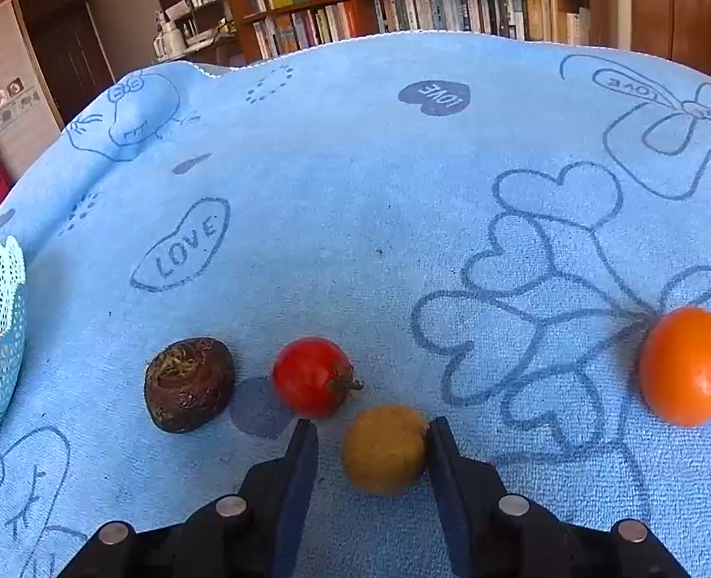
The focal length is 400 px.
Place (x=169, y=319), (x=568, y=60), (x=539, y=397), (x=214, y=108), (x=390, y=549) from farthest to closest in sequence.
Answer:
(x=214, y=108), (x=568, y=60), (x=169, y=319), (x=539, y=397), (x=390, y=549)

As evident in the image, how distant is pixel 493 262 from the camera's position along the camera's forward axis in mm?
169

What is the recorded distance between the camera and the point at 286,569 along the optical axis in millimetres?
67

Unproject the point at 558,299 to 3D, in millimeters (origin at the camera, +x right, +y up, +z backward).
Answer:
(81, -3, -147)

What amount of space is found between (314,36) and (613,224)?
5.508ft

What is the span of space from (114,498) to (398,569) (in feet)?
0.38

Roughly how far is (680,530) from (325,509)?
0.12 m

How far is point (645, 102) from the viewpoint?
0.824ft

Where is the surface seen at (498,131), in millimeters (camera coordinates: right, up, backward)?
(95, 109, -245)

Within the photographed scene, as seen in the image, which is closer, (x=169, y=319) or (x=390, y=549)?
(x=390, y=549)

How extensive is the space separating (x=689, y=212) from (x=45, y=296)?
42.7 cm

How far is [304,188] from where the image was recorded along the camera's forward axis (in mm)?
240

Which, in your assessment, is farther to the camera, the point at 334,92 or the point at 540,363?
the point at 334,92

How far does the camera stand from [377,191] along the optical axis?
0.22 metres

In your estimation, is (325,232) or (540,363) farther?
(325,232)

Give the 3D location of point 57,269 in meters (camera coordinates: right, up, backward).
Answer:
(-0.238, 0.022, -0.257)

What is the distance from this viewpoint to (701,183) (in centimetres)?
17.5

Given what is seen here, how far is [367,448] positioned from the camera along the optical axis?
10.5cm

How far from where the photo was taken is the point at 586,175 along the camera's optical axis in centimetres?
19.7

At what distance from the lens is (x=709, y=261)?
0.461ft

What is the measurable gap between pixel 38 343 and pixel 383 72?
0.38 metres

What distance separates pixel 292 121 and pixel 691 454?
34.8 centimetres

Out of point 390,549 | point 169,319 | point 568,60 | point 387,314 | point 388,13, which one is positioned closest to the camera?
point 390,549
